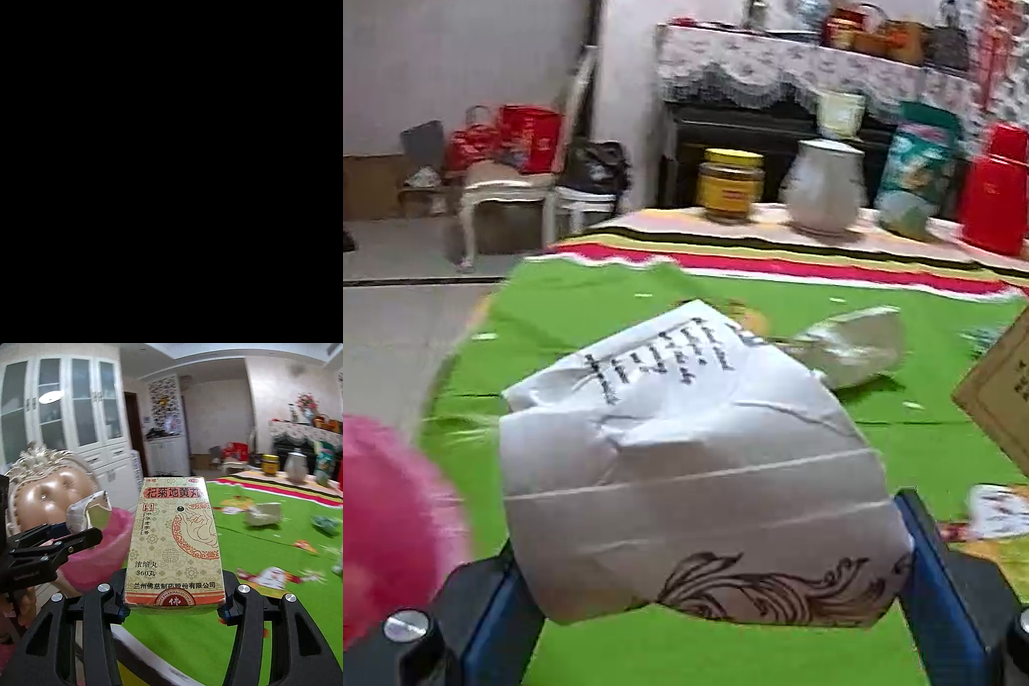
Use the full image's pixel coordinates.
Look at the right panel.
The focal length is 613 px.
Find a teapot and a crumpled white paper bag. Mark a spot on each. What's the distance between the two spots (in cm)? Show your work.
Teapot: at (825, 188), depth ≈ 90.4 cm
Crumpled white paper bag: at (690, 485), depth ≈ 9.6 cm
Difference across the image ≈ 31.6 cm
Depth difference = 90.4 − 9.6 = 80.8 cm
Distance = √(difference across the image² + depth difference²) = √(31.6² + 80.8²) = 86.8 cm
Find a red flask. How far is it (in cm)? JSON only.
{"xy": [993, 188], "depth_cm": 100.2}
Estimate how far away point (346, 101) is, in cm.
325.6
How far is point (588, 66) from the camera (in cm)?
265.9
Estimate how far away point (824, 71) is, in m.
2.544
